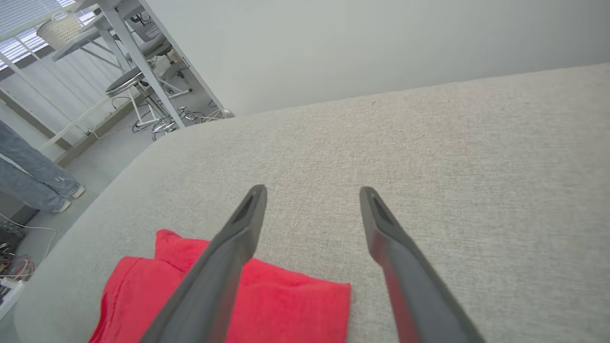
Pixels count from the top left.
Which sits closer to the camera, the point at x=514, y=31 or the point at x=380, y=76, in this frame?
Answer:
Looking at the point at x=514, y=31 and the point at x=380, y=76, the camera sits closer to the point at x=514, y=31.
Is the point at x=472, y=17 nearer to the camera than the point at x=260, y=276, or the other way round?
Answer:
Of the point at x=260, y=276 and the point at x=472, y=17, the one in front from the camera's view is the point at x=260, y=276.
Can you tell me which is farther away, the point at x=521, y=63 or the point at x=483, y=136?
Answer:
Out of the point at x=521, y=63 and the point at x=483, y=136, the one further from the camera is the point at x=521, y=63.
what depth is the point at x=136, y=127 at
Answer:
Looking through the camera, the point at x=136, y=127 is about 2504 millimetres away.
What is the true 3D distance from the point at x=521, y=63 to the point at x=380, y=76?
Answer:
The point at x=521, y=63 and the point at x=380, y=76 sit about 262 millimetres from each other.
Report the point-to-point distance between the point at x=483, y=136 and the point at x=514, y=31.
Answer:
The straight-line distance between the point at x=483, y=136 and the point at x=514, y=31 is 323 millimetres.
